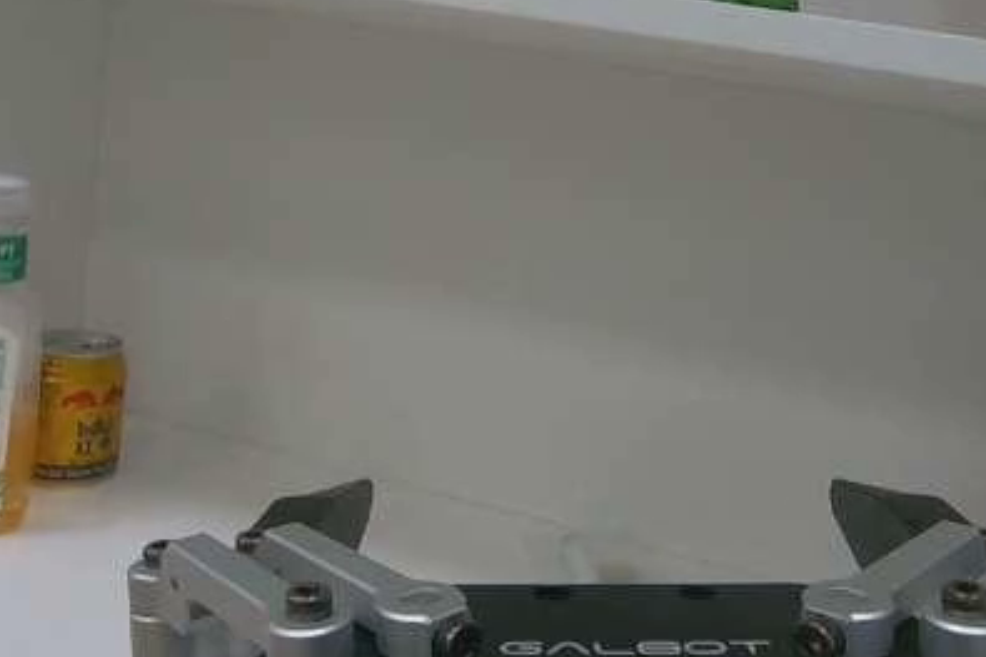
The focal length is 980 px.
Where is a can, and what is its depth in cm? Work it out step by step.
Position in the image: (86, 370)
Opposite edges: (77, 479), (86, 332)
Apparent size = sqrt((86 - 77)**2 + (479 - 332)**2) = 147 px
Actual size ~ 9.6 cm
Distance from the camera = focal length * actual size / apparent size = 980 * 9.6 / 147 = 64.0 cm
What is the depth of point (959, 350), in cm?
62.4
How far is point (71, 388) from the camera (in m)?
0.619
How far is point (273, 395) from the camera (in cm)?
74.9
